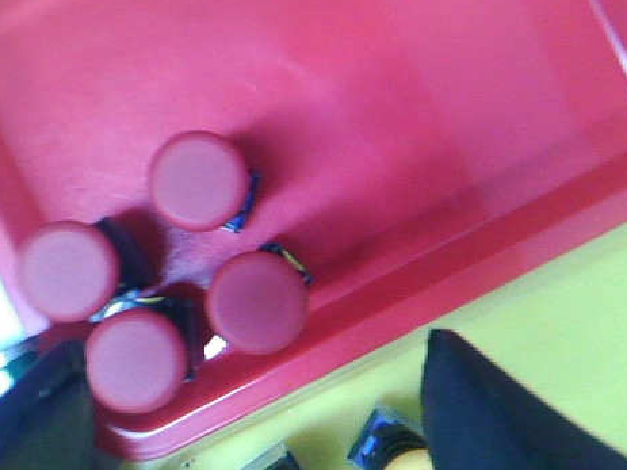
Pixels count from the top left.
If you covered the right half of this photo with your hand, would most of the red button @ column 199, row 179 still be visible?
Yes
Which side of the frame, right or left, holds the red tray @ column 447, row 77?
Right
